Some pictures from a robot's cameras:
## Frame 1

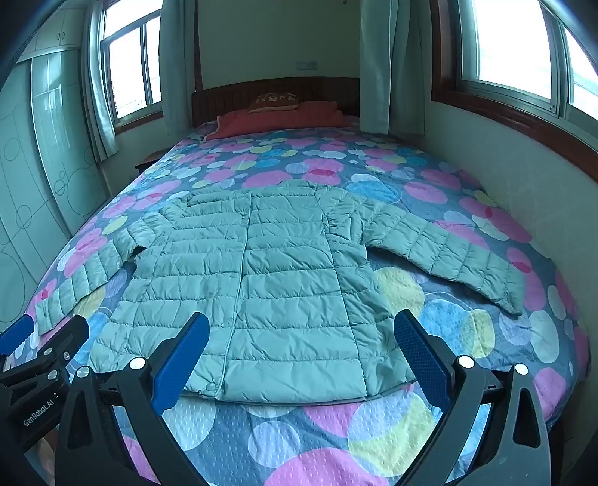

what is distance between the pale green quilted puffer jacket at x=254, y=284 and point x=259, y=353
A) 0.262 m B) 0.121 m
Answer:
B
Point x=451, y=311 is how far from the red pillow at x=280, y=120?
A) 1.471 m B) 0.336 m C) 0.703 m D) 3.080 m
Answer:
A
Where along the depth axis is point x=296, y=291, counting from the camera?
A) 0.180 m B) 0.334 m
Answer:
B
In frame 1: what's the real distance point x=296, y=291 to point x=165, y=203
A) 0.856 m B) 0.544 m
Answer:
B
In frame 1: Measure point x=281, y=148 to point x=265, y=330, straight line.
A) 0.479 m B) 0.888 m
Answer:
B
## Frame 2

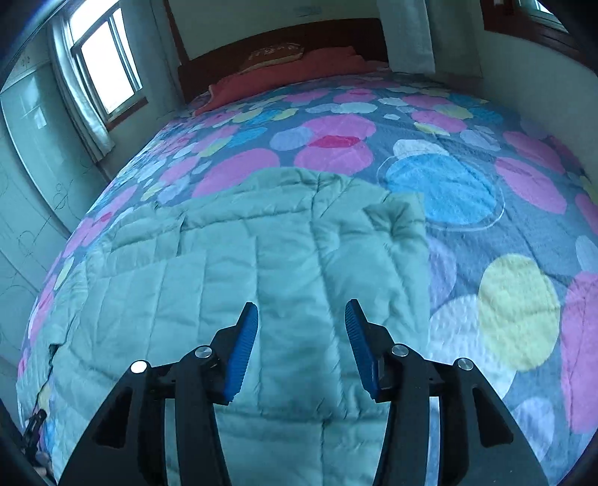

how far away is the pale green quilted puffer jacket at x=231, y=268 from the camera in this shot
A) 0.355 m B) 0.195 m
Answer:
B
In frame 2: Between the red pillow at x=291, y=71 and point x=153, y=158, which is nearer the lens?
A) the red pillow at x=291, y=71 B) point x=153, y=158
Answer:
B
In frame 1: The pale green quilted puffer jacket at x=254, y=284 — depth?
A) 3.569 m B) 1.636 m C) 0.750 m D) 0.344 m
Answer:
D
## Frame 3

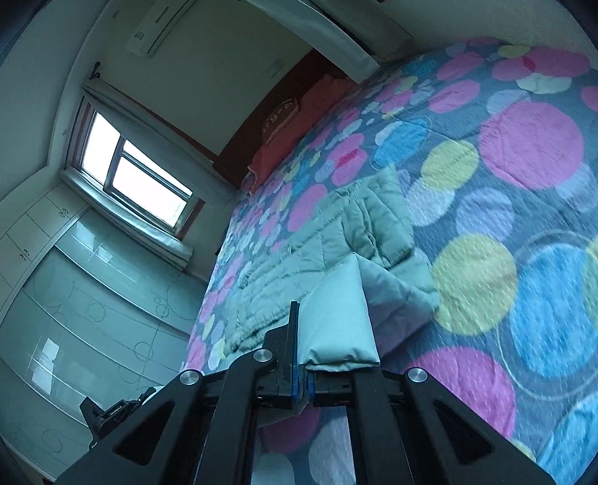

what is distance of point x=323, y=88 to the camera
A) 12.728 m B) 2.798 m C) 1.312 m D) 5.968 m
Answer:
C
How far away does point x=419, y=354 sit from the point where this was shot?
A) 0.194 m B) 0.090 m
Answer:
A
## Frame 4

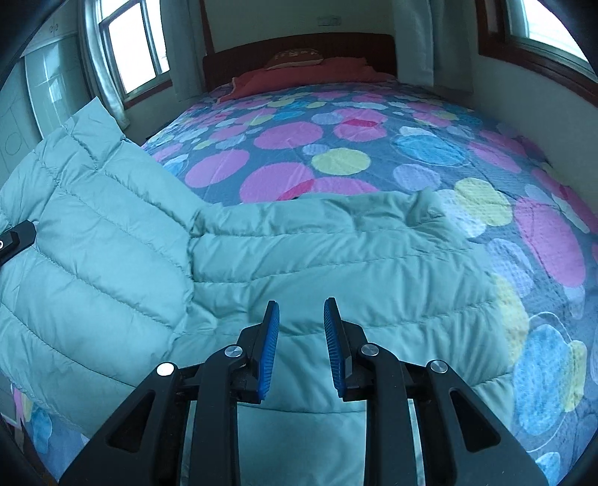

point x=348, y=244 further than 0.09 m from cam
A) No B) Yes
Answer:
B
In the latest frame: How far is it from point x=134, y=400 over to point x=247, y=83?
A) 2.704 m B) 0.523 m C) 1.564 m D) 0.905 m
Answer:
C
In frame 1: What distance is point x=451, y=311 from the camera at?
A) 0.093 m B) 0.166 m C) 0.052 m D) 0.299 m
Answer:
D
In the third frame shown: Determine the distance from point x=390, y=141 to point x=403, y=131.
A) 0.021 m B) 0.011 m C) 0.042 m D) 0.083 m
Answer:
C
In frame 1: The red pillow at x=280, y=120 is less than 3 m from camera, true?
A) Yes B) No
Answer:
A
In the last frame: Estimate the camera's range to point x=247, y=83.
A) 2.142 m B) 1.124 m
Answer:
B
